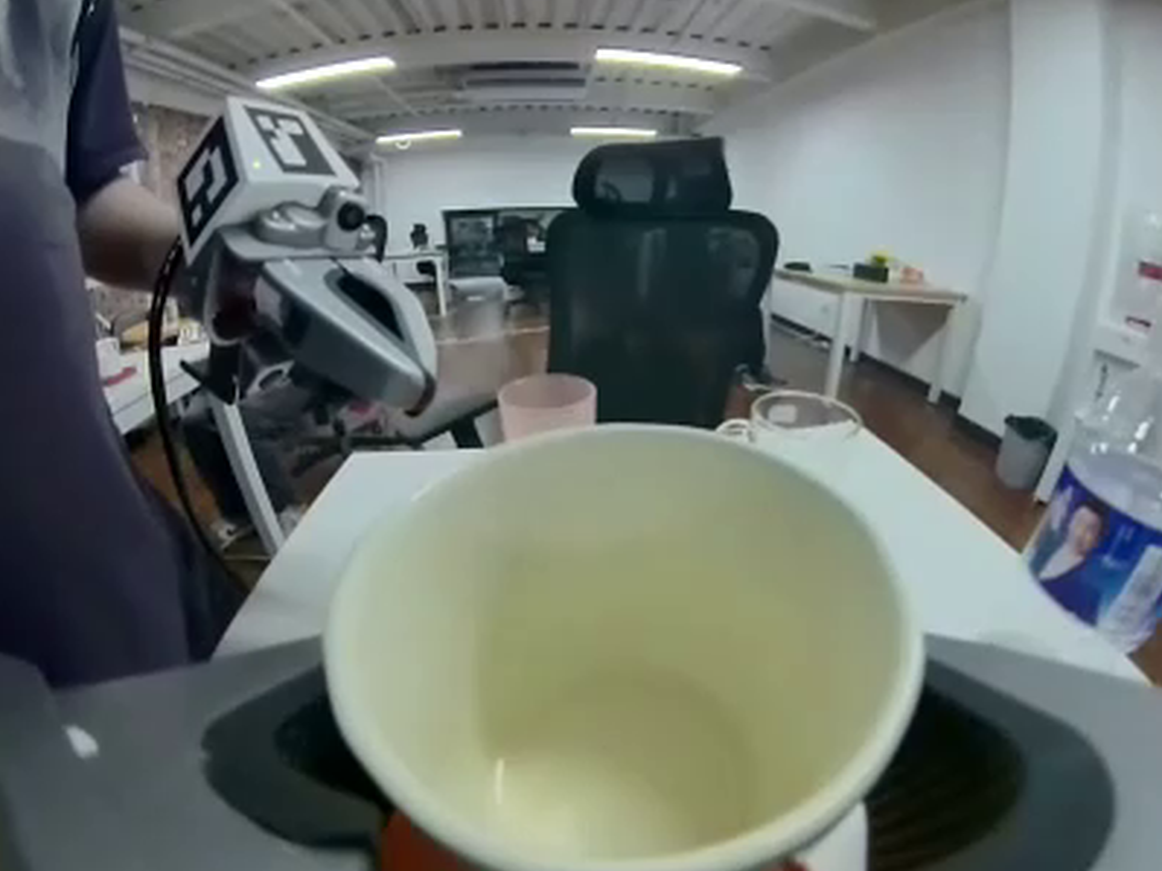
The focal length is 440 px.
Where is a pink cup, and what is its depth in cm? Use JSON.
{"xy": [531, 412], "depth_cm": 31.7}
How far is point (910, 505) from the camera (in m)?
0.37
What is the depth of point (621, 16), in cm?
303.1
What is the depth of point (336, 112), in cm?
395.7
